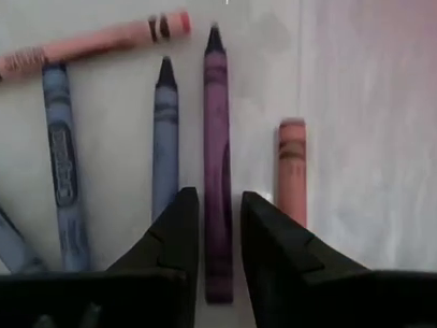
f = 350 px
To line the gripper up with the purple crayon at pixel (x=215, y=114), it should move 0 centimetres to the left and 3 centimetres up.
The three-part move needed to put the fingertips on the blue crayon at pixel (x=165, y=136) is 2 centimetres to the left, 2 centimetres up and 1 centimetre forward.
The remaining forward travel before the fingers are even with the purple crayon at pixel (x=215, y=114) is 1 centimetre.
